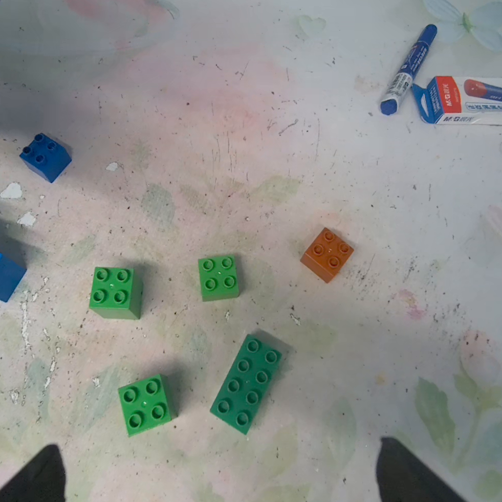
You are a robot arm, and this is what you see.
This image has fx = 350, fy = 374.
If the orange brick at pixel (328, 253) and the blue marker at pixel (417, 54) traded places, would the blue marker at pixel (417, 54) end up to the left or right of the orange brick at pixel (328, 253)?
left
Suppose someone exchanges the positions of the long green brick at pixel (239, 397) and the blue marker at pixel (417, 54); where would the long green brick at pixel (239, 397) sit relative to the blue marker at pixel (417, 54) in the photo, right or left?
right
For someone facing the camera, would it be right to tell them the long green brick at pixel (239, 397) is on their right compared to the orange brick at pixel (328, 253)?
yes
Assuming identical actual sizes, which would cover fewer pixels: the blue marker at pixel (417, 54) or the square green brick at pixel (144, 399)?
the blue marker
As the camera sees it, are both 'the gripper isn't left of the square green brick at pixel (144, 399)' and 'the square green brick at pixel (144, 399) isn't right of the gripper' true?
yes
